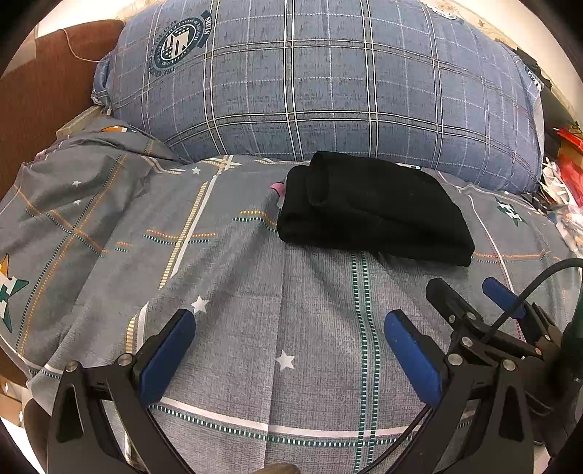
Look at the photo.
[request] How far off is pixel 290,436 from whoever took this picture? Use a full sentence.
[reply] In camera coordinates, pixel 290,436 has a depth of 125mm.
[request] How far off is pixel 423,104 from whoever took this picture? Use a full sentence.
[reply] In camera coordinates, pixel 423,104 has a depth of 328mm.
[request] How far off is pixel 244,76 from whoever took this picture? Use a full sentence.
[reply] In camera coordinates, pixel 244,76 has a depth of 327mm.
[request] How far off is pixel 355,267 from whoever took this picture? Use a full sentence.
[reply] In camera coordinates, pixel 355,267 has a depth of 214mm.
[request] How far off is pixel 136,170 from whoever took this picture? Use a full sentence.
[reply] In camera coordinates, pixel 136,170 has a depth of 325mm.
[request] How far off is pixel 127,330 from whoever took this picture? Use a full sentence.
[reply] In camera coordinates, pixel 127,330 has a depth of 160mm.
